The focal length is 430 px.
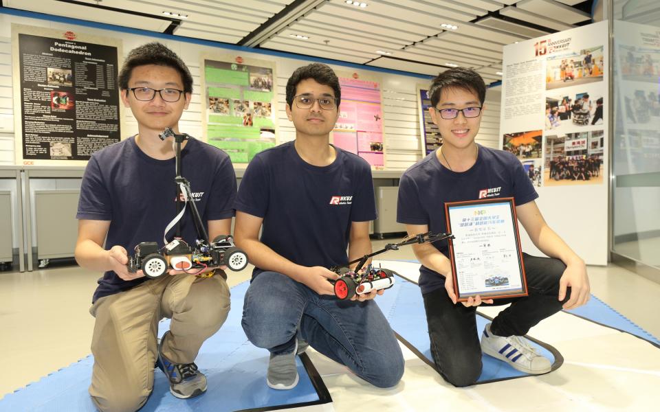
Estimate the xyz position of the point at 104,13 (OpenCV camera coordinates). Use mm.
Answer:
(-2951, -2528, 5594)

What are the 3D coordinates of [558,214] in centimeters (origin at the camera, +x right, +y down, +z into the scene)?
(255, 10, 477)

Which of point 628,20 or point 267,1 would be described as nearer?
point 628,20

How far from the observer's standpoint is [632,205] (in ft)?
14.2

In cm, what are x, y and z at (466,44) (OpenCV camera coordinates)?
(232, -275, 726)

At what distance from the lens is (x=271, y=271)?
1896mm

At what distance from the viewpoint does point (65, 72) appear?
564cm

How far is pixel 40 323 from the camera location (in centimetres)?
290

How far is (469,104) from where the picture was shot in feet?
6.58

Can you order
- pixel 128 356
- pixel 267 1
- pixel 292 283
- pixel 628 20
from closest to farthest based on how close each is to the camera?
pixel 128 356
pixel 292 283
pixel 628 20
pixel 267 1

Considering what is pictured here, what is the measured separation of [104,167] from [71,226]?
3.86 metres

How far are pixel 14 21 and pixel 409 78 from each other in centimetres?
662

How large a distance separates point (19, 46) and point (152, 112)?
516 cm

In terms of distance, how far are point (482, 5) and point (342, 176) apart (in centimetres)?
498

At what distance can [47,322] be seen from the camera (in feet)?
9.59

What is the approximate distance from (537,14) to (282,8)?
12.0 feet

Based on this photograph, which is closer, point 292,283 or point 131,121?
point 292,283

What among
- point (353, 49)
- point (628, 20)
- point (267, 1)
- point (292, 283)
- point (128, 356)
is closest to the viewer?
point (128, 356)

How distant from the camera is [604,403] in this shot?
5.40ft

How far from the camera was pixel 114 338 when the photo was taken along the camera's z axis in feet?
5.29

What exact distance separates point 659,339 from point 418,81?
735 cm

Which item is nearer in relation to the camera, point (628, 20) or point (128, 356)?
point (128, 356)

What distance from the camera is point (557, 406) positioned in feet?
5.31
